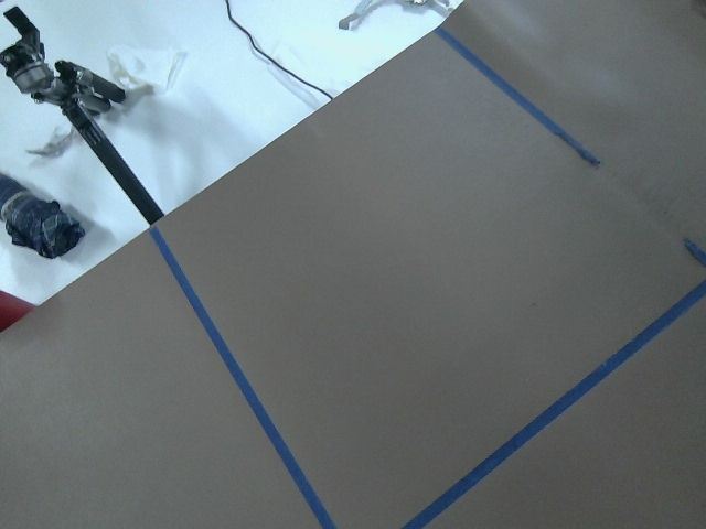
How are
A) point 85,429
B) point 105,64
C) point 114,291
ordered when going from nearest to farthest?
point 85,429, point 114,291, point 105,64

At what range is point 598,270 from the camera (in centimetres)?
46.5

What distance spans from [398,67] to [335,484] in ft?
1.466

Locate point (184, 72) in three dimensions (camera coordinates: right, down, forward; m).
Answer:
(-0.255, -0.296, 0.776)

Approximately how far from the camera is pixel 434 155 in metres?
0.537

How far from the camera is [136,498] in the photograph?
458 millimetres

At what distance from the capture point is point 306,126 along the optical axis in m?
0.579

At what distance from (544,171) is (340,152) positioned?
8.33 inches

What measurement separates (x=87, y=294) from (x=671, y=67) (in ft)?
2.150

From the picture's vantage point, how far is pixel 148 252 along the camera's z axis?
55.1 centimetres

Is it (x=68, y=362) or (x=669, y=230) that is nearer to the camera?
(x=669, y=230)

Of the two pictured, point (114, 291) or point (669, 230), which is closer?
point (669, 230)

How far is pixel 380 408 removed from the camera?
452 mm

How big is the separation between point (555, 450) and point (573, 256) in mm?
173

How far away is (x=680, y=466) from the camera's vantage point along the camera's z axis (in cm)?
39.8

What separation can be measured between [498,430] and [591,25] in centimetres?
44.9

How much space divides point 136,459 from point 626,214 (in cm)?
50.8

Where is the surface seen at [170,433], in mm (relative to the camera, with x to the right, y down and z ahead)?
(-169, 154, 475)

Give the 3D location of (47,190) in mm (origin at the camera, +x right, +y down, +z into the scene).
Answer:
(-443, -113, 743)

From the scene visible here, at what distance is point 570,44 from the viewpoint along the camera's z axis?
1.837 feet

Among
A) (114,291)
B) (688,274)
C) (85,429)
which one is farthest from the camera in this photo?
(114,291)

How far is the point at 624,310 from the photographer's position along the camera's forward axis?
1.472 feet

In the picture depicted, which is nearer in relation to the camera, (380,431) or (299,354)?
(380,431)
